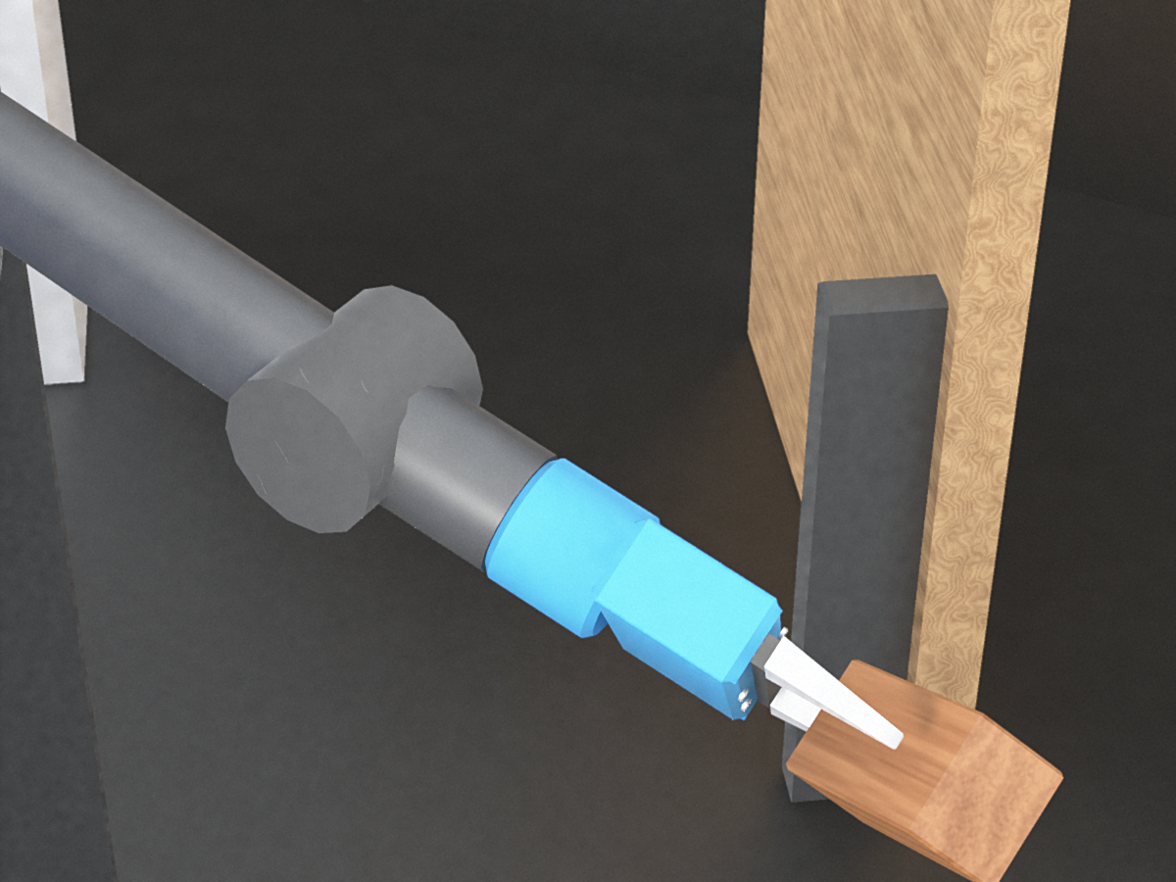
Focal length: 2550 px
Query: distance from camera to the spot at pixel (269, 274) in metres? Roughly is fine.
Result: 0.9 m
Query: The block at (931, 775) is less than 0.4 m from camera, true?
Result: No
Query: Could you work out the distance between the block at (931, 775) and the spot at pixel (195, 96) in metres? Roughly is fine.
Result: 2.7 m
